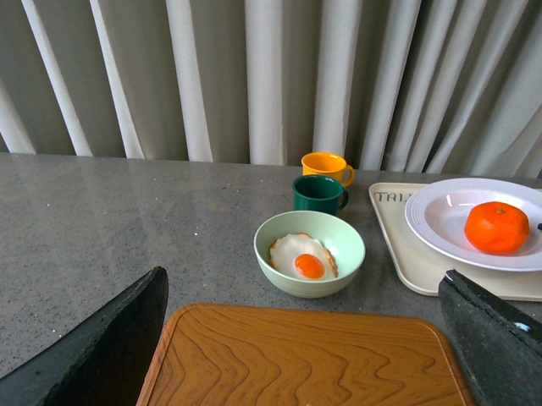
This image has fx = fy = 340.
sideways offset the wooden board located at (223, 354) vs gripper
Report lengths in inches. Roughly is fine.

2 inches to the left

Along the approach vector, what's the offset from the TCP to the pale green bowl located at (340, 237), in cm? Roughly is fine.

29 centimetres

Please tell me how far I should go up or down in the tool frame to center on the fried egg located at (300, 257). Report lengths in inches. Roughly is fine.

8 inches down

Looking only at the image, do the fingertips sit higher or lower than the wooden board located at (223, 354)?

higher

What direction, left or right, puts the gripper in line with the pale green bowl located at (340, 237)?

right

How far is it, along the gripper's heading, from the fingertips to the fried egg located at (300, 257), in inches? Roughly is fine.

10 inches

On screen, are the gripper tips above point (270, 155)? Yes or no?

no

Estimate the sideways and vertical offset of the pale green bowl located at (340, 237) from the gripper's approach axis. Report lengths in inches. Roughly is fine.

3 inches to the right and 7 inches down

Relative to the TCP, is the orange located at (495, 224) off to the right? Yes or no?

yes

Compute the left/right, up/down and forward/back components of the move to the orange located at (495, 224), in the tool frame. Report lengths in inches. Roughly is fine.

11 inches to the right, 7 inches down and 11 inches forward

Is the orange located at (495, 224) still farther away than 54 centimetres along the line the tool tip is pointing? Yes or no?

no

